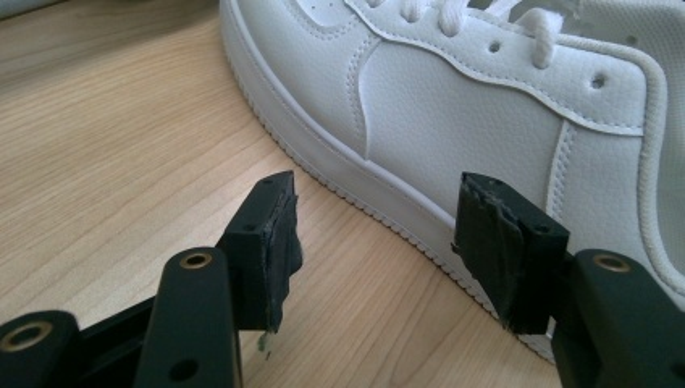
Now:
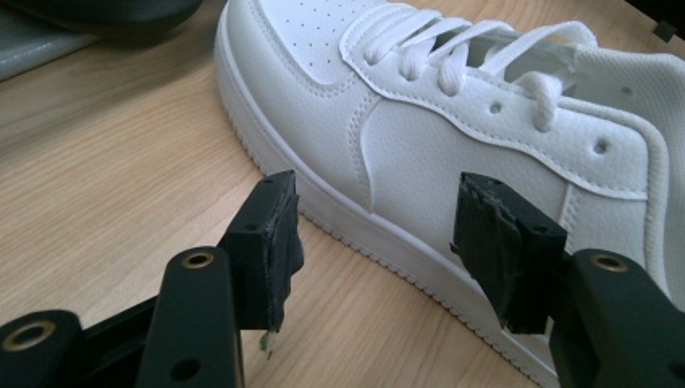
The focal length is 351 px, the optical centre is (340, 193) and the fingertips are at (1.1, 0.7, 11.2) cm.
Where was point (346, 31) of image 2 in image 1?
out of view
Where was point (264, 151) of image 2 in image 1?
[263, 98]
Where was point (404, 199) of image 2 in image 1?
[399, 144]
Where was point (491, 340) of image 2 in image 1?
[482, 298]
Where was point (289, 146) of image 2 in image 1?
[289, 91]
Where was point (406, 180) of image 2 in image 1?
[402, 124]
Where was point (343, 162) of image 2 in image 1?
[340, 105]
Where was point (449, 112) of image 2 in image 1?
[448, 52]
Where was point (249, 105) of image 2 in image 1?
[251, 51]
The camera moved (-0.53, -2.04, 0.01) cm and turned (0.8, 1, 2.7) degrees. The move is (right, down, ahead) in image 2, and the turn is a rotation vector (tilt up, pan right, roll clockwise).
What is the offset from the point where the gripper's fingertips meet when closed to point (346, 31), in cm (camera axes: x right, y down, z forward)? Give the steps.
Same point in image 1: out of view, so can't triangulate
Depth ≈ 14.2 cm
Right of the camera = (x − centre x) × depth ÷ focal length = (346 − 340) × 14.2 ÷ 351 = 0.2 cm
Down from the camera = (y − centre y) × depth ÷ focal length = (31 − 193) × 14.2 ÷ 351 = -6.6 cm
From the fingertips = (right, down, depth) − fingertips = (0.2, -6.6, 14.2) − (1.1, 0.7, 11.2) = (-0.9, -7.3, 3.0) cm
Between the fingers? no
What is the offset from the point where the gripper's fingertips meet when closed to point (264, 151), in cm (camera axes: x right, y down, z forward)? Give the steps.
Same point in image 1: (263, 98)
Lens distortion: small
With the camera's turn undone = (263, 98) rotated by (-0.8, -1, -2.7) degrees = (253, 107)
Shift in y = 107 − 151 = -44 px
Pixels from centre = 107 − 193 = -86 px
Depth = (focal length × move down − pixels from centre × move ahead) ÷ shift = (351 × (-2.04) − (-86) × 0.01) ÷ (-44) = (-716.04 − (-0.86)) ÷ (-44) = -715.18 ÷ (-44) = 16.3 cm
Right of the camera = (x − centre x) × depth ÷ focal length = (264 − 340) × 16.3 ÷ 351 = -3.5 cm
Down from the camera = (y − centre y) × depth ÷ focal length = (151 − 193) × 16.3 ÷ 351 = -2.0 cm
From the fingertips = (right, down, depth) − fingertips = (-3.5, -2.0, 16.3) − (1.1, 0.7, 11.2) = (-4.6, -2.7, 5.1) cm
Between the fingers? no
